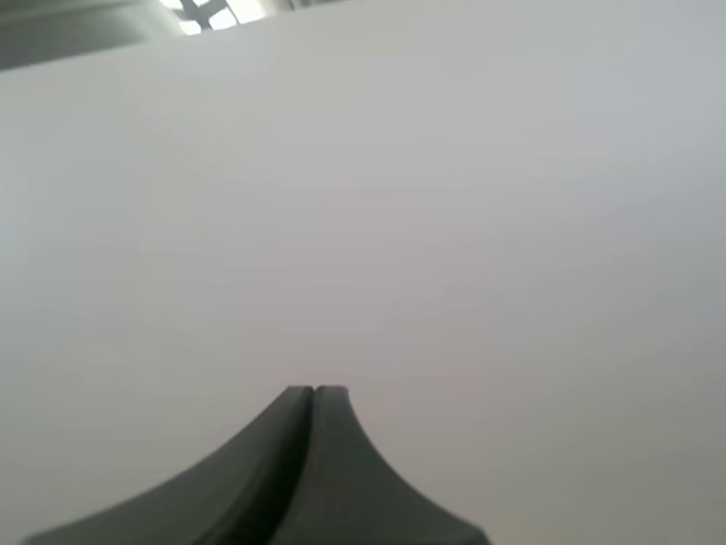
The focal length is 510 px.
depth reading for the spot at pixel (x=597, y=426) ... 440 millimetres
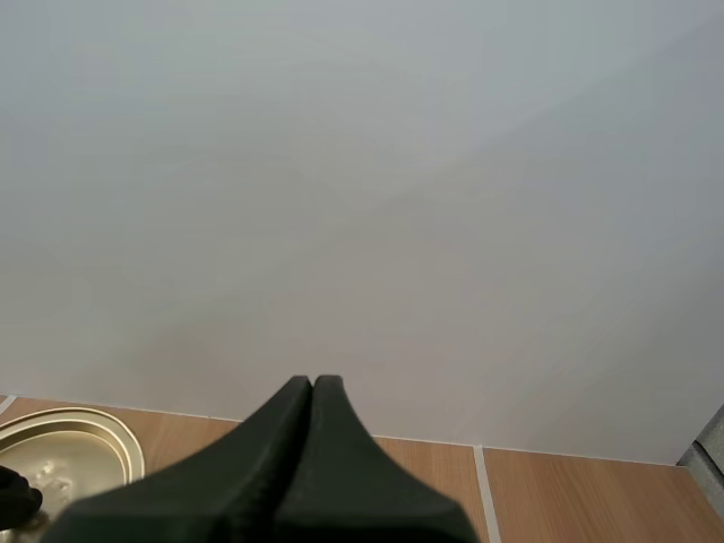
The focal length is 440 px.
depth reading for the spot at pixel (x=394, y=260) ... 421 millimetres
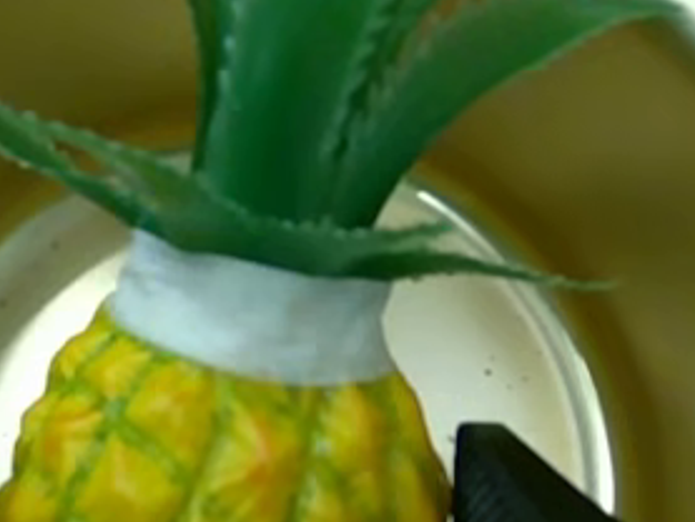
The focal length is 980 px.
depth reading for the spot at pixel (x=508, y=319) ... 176 millimetres
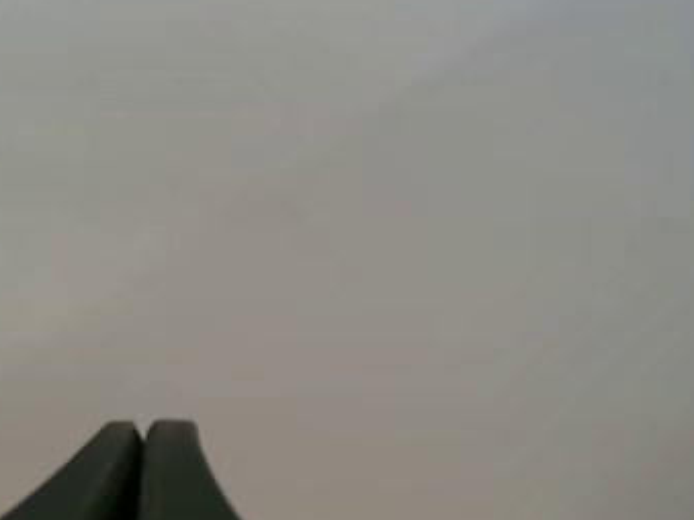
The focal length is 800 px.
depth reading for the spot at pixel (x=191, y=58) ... 369 millimetres
